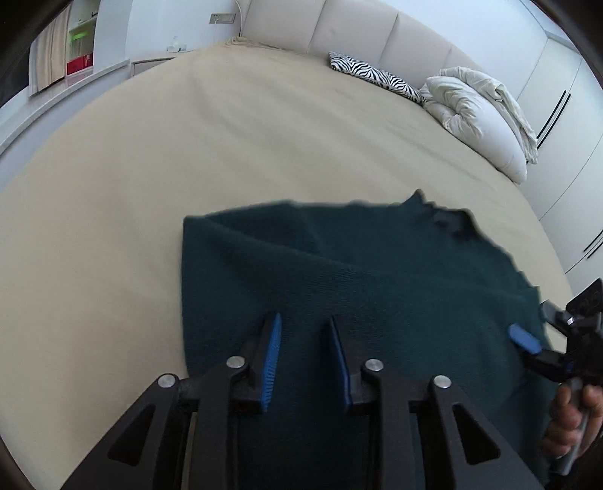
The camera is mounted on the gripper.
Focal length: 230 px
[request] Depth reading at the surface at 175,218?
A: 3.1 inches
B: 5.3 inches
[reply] B
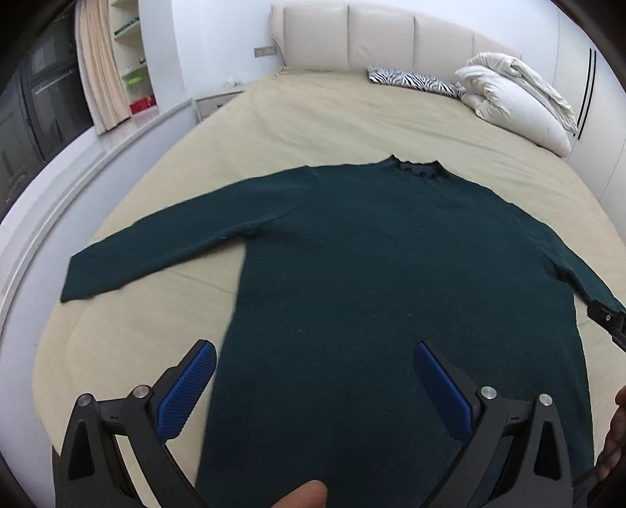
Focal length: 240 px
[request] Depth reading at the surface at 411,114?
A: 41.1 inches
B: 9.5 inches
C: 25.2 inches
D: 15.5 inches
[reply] C
